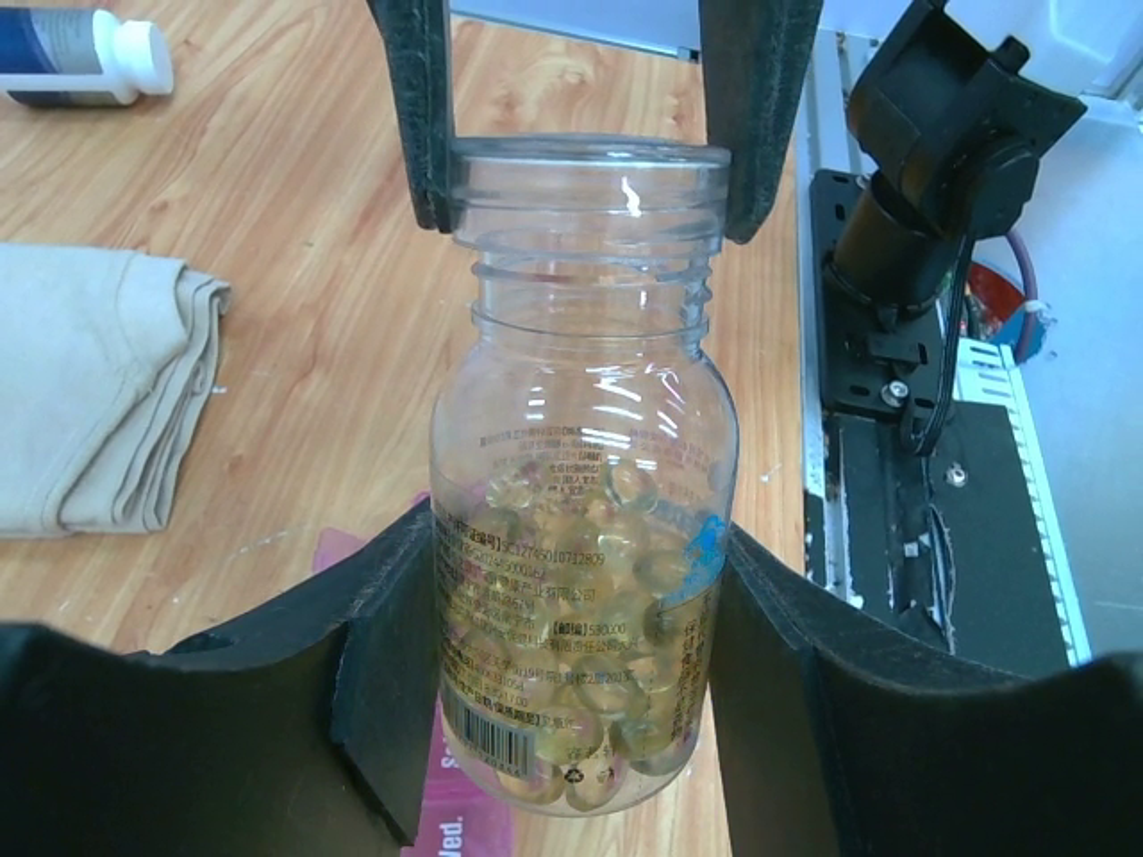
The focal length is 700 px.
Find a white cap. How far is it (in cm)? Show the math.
Pixel: (140, 45)
Endpoints: (116, 57), (170, 57)
Size in the image = 170 - 116 = 54 px
True size ~ 3.3 cm
Depth = focal length * true size / size in the image = 700 * 3.3 / 54 = 42.8 cm
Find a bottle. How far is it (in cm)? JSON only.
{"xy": [584, 424], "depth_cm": 9.3}
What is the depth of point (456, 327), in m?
0.367
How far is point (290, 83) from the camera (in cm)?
46.8
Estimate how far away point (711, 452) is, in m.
0.101
